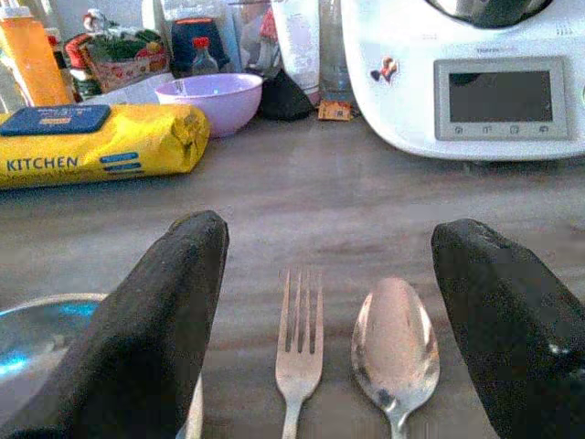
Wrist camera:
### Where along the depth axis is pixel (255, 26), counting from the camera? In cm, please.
About 55.1 cm from the camera.

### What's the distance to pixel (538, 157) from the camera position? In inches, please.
Roughly 13.1 in.

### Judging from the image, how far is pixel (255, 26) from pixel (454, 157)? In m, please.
0.370 m or so.

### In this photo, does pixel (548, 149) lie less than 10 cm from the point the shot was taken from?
Nope.

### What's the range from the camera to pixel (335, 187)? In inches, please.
Roughly 13.6 in from the viewpoint.

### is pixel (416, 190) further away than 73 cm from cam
Nope.

